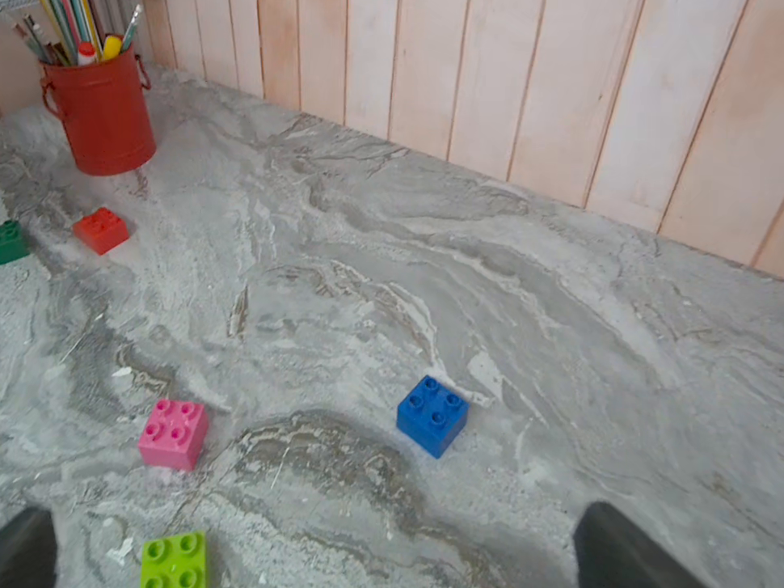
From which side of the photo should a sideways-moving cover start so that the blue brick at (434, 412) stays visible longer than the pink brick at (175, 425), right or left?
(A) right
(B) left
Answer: B
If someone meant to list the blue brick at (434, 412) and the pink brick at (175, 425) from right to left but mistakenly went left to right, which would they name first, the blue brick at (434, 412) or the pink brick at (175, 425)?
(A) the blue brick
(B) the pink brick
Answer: B
